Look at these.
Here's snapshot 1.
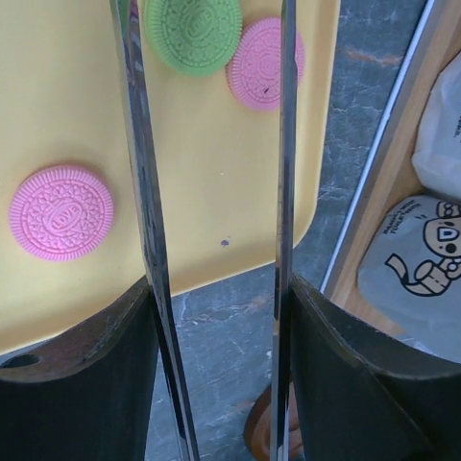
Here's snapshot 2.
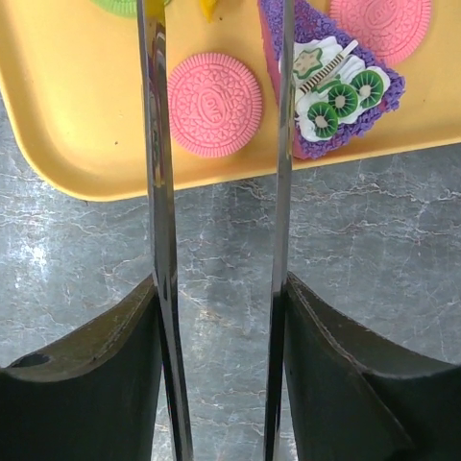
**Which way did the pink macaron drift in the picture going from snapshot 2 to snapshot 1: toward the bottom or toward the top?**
Toward the bottom.

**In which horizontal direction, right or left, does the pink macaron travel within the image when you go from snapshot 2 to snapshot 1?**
Left.

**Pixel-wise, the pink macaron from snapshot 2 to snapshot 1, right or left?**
Left.

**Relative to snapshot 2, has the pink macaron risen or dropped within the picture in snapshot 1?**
Dropped.

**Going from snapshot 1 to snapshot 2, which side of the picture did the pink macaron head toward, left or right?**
Right.

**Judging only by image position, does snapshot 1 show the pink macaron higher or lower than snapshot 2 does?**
Lower.

